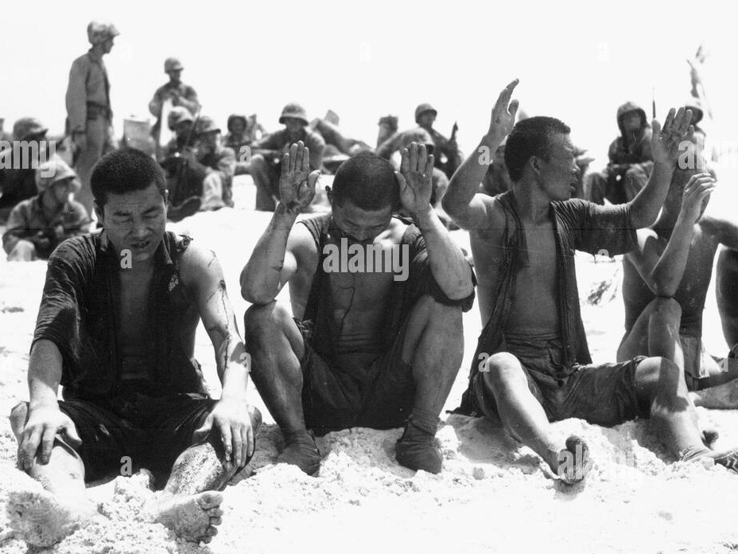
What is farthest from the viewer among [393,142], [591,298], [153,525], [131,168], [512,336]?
[393,142]

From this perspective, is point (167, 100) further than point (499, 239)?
Yes

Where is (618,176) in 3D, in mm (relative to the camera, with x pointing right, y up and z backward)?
(2135, 861, -9484)

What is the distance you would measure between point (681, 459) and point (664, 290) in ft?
2.64

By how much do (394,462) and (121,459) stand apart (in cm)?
101

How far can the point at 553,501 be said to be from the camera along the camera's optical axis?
3.86 metres

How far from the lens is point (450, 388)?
4271mm

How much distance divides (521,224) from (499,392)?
801mm

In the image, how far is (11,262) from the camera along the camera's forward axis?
28.1 ft

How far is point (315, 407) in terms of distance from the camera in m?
4.39

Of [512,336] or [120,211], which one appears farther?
[512,336]

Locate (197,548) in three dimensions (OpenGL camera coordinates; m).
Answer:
(-0.51, -0.81, -3.28)

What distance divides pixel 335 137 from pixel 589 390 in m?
9.81

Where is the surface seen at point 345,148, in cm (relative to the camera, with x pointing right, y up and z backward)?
(-30, 163, -1405)

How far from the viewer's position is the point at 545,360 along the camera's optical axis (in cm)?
470

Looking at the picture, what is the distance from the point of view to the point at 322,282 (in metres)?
4.48

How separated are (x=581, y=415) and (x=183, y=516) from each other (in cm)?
199

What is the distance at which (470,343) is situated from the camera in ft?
21.0

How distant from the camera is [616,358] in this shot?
5.30 m

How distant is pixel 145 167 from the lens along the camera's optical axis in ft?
13.2

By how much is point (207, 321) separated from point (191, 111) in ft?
30.6

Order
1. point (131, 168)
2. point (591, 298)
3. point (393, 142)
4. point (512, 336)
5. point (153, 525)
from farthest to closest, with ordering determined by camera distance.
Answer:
point (393, 142)
point (591, 298)
point (512, 336)
point (131, 168)
point (153, 525)

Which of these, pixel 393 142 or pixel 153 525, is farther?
pixel 393 142
